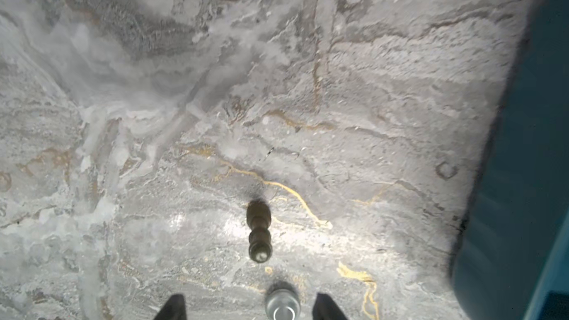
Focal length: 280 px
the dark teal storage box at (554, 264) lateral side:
Right
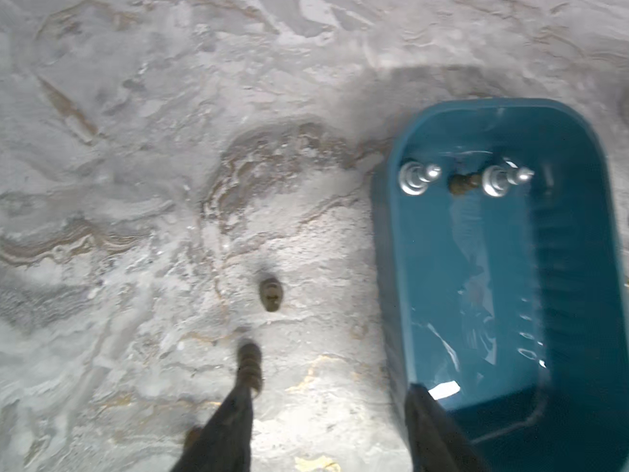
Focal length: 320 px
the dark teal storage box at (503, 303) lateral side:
Right
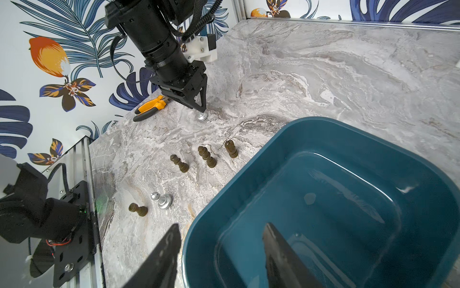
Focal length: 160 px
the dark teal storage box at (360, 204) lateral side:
Right
